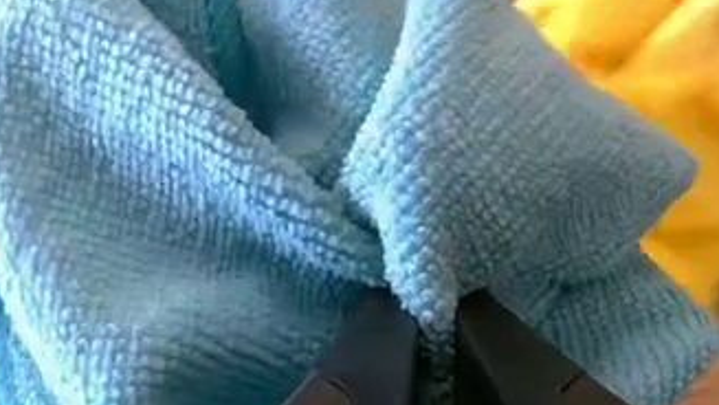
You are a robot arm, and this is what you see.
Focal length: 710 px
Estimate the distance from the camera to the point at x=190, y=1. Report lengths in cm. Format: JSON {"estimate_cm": 13.3}
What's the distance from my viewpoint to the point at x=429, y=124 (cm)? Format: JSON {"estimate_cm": 10.1}
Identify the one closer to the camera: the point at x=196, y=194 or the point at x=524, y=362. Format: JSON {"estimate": "point at x=524, y=362"}
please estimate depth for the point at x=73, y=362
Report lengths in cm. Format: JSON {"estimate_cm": 10.6}
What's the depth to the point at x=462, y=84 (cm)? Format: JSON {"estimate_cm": 10.6}
